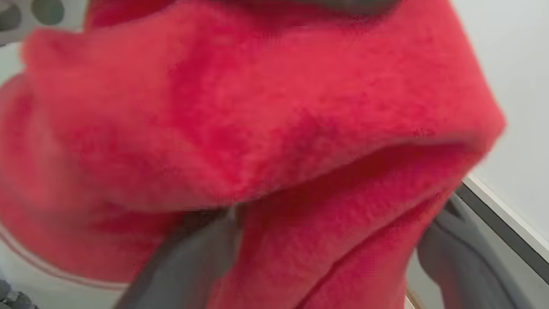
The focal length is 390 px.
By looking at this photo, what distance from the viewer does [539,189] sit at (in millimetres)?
622

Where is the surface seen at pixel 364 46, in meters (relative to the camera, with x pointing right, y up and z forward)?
(0.017, 0.021, 0.070)

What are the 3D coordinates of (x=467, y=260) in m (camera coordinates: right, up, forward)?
(0.037, -0.021, 0.070)

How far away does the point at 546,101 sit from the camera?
1.871 feet

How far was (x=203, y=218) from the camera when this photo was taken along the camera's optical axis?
0.288ft

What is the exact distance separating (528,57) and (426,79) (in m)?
0.671

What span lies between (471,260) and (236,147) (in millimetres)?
50

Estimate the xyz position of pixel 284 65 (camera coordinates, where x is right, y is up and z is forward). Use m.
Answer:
(0.002, 0.017, 0.071)

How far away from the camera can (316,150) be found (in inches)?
2.81

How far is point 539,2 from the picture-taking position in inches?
21.27

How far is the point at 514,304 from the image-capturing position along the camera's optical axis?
0.198 ft

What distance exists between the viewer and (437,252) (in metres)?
0.081

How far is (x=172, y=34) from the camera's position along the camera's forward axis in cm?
7.2

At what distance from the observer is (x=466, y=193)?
77.2 cm
